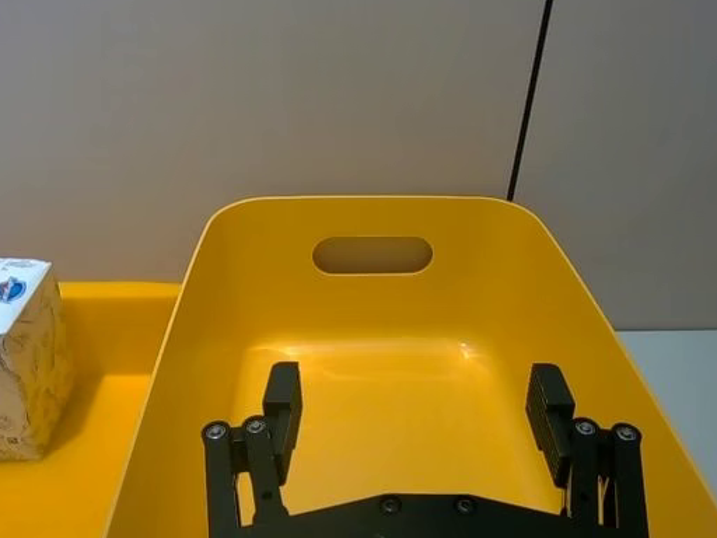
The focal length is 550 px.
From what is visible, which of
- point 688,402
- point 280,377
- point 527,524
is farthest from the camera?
point 688,402

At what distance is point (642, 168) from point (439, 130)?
137mm

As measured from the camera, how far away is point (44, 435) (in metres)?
0.323

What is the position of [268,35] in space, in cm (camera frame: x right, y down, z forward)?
(-4.8, -12.5, 29.7)

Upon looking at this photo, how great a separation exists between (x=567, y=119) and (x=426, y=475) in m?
0.230

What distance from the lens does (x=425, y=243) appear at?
1.241 feet

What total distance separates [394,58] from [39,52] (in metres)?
0.190

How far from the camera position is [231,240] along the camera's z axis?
1.134 ft

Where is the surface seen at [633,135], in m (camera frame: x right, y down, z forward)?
(0.171, -0.083, 0.334)

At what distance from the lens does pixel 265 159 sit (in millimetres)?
340

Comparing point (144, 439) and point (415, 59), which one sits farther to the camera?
point (415, 59)

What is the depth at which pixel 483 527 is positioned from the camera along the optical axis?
0.377 ft

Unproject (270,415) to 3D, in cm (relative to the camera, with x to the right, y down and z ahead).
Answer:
(-2.4, 4.0, 15.3)

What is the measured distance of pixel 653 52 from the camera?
304 mm

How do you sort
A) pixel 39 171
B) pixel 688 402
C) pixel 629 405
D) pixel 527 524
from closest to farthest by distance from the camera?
pixel 527 524, pixel 629 405, pixel 39 171, pixel 688 402

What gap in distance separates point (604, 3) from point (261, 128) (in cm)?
20.3

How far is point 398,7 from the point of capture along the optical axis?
0.290 meters

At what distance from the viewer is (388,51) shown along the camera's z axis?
30.3cm

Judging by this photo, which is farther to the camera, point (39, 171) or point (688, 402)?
point (688, 402)

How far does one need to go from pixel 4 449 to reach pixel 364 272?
0.237 metres

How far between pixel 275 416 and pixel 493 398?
0.825ft

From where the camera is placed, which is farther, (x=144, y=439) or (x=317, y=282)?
(x=317, y=282)

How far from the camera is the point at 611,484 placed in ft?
0.431
